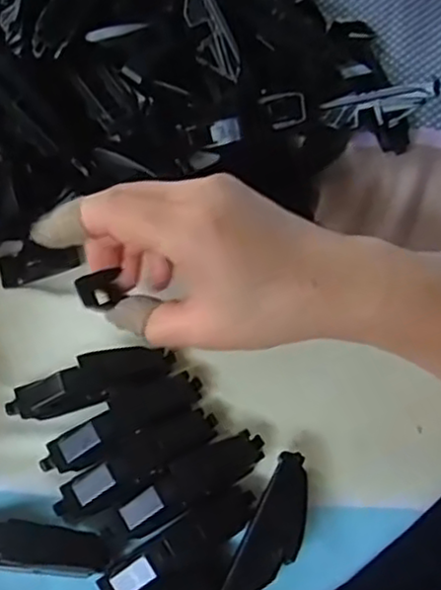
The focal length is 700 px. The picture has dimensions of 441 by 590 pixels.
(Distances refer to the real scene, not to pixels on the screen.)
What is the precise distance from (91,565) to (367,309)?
0.159 m

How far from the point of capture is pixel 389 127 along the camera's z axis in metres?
0.412

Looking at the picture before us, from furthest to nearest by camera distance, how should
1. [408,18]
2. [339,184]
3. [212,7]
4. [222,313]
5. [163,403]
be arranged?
1. [408,18]
2. [339,184]
3. [212,7]
4. [163,403]
5. [222,313]

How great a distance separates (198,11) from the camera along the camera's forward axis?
375mm

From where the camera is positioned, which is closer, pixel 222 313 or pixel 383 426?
pixel 222 313

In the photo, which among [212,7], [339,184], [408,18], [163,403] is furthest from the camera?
[408,18]

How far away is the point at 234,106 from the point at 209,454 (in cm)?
18.3

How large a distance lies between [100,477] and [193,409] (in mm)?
56

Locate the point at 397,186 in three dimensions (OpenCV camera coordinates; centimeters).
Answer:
(9.9, -6.1, 41.1)

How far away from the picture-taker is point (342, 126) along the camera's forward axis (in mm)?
416

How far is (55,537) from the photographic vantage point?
292 mm

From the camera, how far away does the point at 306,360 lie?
34.9cm

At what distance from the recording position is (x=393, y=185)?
412mm

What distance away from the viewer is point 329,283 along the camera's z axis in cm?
29.5

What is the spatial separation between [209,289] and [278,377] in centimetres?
7.8

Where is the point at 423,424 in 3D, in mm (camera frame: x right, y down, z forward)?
(98, 63, 347)

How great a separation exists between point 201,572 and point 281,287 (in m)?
0.123

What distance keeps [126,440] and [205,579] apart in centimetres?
7.0

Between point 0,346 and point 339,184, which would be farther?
point 339,184

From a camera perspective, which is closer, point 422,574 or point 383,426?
point 383,426

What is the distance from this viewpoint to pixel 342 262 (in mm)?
298

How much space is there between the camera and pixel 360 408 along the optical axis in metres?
0.347

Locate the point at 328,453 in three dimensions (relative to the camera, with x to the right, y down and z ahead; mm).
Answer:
(51, 75, 337)
